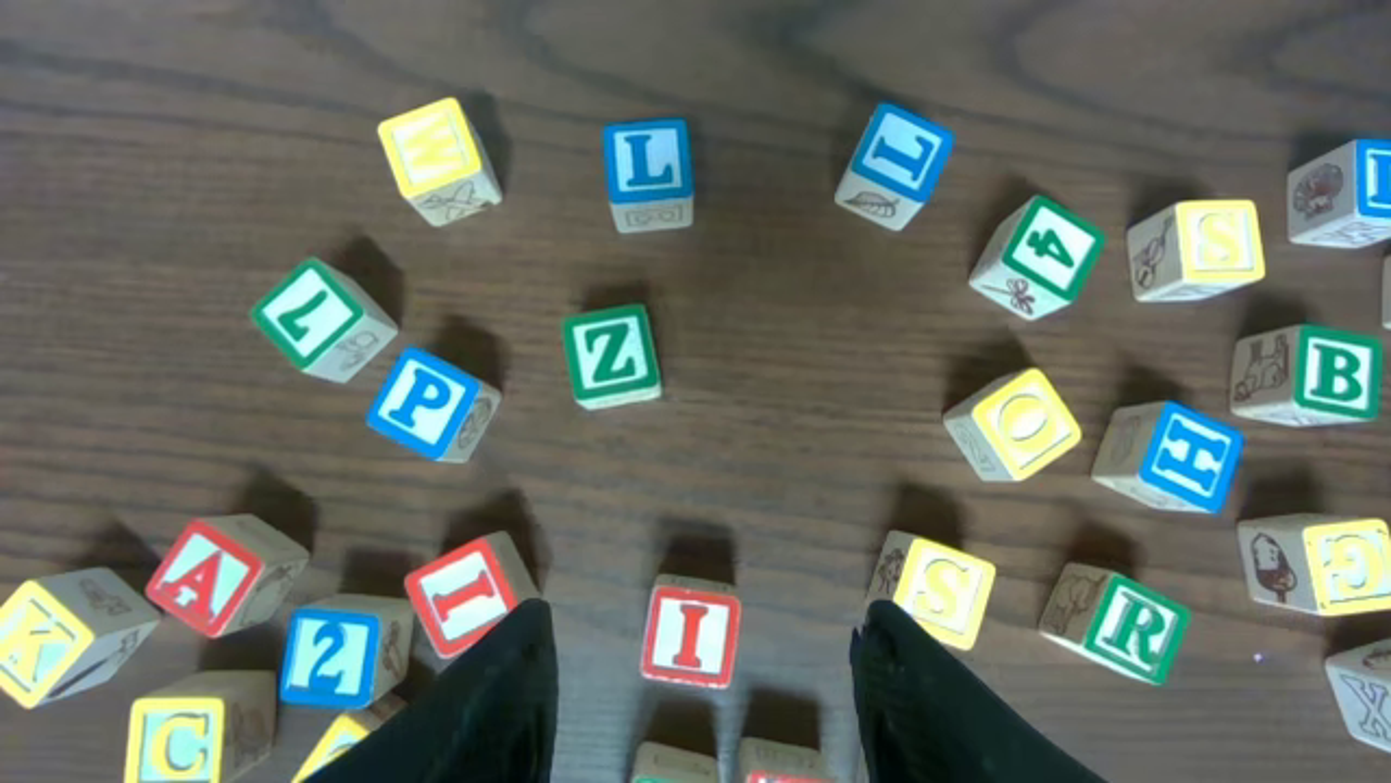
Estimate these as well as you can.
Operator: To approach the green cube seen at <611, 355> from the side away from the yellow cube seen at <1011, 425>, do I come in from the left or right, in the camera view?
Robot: left
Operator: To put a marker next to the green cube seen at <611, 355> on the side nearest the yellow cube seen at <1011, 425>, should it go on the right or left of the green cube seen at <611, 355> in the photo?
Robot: right
